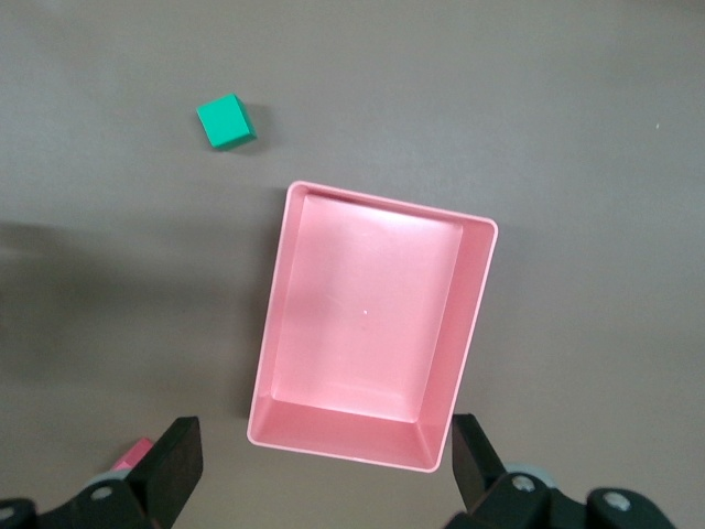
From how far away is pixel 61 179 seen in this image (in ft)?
1.85

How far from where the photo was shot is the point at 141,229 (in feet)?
1.89

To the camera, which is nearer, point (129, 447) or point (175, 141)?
point (175, 141)

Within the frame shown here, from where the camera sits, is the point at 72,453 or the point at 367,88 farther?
the point at 72,453

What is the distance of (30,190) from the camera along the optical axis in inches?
22.19

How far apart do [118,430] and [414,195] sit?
545mm

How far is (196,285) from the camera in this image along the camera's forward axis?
23.20 inches

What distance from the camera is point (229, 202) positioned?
0.57 m

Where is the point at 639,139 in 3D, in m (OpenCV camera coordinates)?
(0.388, -0.173, 0.577)

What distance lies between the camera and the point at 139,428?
0.62 metres

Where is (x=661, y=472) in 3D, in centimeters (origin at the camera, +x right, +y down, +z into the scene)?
(47.4, 31.9, 65.4)

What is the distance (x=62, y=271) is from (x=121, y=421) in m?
0.23

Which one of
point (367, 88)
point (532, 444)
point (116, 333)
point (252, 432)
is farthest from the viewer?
point (532, 444)

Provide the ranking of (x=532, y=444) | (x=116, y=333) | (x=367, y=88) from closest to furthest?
(x=367, y=88)
(x=116, y=333)
(x=532, y=444)

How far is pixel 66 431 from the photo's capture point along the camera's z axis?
616mm

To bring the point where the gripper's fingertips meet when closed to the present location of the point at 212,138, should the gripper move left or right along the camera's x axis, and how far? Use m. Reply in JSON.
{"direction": "left", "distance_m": 0.163}

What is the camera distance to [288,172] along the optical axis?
57.0 cm

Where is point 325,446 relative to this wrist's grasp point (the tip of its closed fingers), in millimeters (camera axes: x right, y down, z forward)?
(-27, 171, 377)

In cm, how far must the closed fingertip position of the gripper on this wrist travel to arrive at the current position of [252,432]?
40.2

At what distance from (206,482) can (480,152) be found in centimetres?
62.1

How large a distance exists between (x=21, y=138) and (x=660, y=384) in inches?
37.87

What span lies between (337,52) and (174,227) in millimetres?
317

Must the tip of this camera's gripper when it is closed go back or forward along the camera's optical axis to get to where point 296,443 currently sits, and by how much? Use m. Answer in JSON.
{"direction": "forward", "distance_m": 0.371}

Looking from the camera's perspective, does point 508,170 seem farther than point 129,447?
No

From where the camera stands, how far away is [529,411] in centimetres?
63.3

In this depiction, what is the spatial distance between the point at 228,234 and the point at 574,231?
480 millimetres

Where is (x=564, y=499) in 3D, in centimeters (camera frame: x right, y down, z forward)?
(5.3, 5.9, 10.7)
